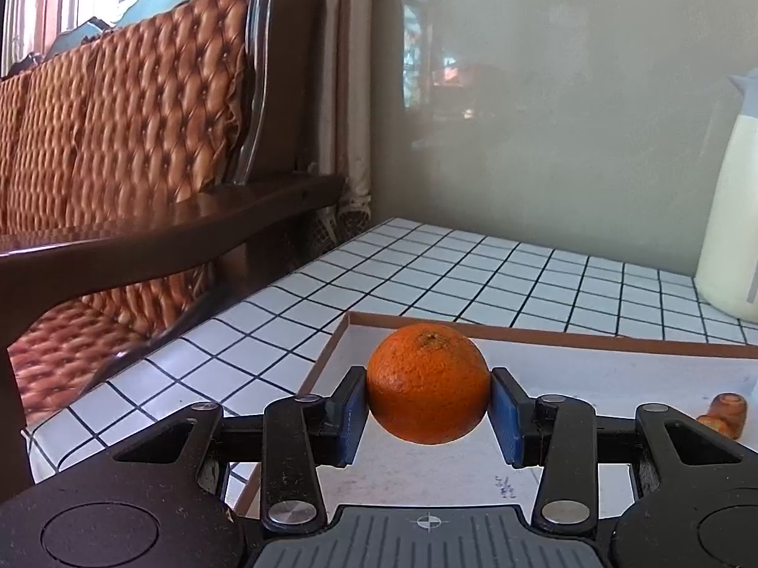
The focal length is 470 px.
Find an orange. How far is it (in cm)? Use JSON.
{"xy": [428, 374], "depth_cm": 12.8}
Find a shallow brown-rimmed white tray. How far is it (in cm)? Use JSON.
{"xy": [618, 374], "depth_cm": 31.1}
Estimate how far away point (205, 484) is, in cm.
6.9
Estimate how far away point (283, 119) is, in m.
0.598
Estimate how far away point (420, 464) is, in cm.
25.4
